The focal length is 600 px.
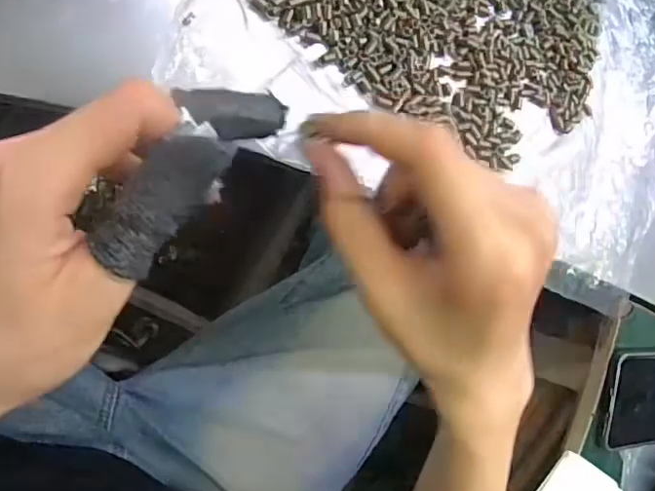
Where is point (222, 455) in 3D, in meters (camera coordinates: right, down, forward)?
(-0.085, 0.174, 0.469)

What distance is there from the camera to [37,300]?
0.582ft

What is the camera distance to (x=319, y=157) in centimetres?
21.8

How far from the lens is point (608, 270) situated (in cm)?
39.5

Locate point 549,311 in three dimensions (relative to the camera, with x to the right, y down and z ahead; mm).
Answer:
(224, 58, 572)

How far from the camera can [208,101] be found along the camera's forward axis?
21.3cm

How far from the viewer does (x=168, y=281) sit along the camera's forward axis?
1.054 meters

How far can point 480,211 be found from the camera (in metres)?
0.196

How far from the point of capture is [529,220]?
0.208m

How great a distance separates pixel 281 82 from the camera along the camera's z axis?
1.004 ft

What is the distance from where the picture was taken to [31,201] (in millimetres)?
169
